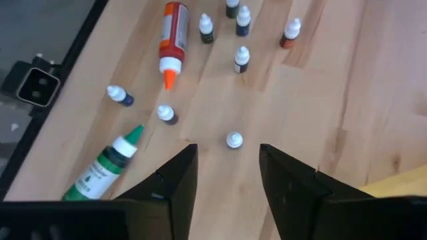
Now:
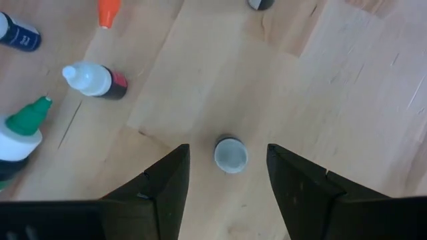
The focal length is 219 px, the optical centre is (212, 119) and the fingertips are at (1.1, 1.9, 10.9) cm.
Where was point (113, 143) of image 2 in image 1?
[173, 147]
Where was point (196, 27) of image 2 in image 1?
[210, 85]
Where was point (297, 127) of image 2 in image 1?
[268, 128]
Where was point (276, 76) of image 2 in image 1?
[253, 103]
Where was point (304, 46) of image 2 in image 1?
[266, 87]
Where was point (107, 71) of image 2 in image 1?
[172, 108]
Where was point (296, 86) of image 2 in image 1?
[265, 107]
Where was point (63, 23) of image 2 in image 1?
[144, 90]
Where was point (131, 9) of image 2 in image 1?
[178, 80]
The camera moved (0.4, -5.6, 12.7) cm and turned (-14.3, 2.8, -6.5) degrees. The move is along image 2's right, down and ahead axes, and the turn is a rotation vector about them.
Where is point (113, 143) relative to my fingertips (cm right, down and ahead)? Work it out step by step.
Same point in image 1: (173, 147)
Lens distortion: small
Without the rotation = (173, 147) rotated by (14.3, -2.8, 6.5) degrees = (162, 87)
Parallax in y = 87 - 143 = -56 px
Pixels from centre = 87 - 119 = -32 px
Depth = (focal length · move down - pixels from centre · move ahead) / parallax = (219 · (-5.6) - (-32) · 12.7) / (-56) = (-1226.4 - (-406.4)) / (-56) = -820 / (-56) = 14.6 cm
Right of the camera = (x - centre x) · depth / focal length = (113 - 212) · 14.6 / 219 = -6.6 cm
Down from the camera = (y - centre y) · depth / focal length = (143 - 119) · 14.6 / 219 = 1.6 cm
Offset = (right, down, depth) - fingertips = (-6.6, 1.6, 14.6) - (1.1, 1.9, 10.9) = (-7.7, -0.3, 3.7) cm
Would the fingertips close on that exact spot? no
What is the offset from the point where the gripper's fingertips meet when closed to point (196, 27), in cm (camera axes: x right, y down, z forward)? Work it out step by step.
Same point in image 1: (210, 85)
Lens distortion: small, but the point shifts too little to triangulate reliably
Depth by eye ≈ 14.7 cm
Right of the camera = (x - centre x) · depth / focal length = (196 - 212) · 14.7 / 219 = -1.1 cm
Down from the camera = (y - centre y) · depth / focal length = (27 - 119) · 14.7 / 219 = -6.2 cm
Offset = (right, down, depth) - fingertips = (-1.1, -6.2, 14.7) - (1.1, 1.9, 10.9) = (-2.2, -8.1, 3.8) cm
Would the fingertips close on that exact spot? no
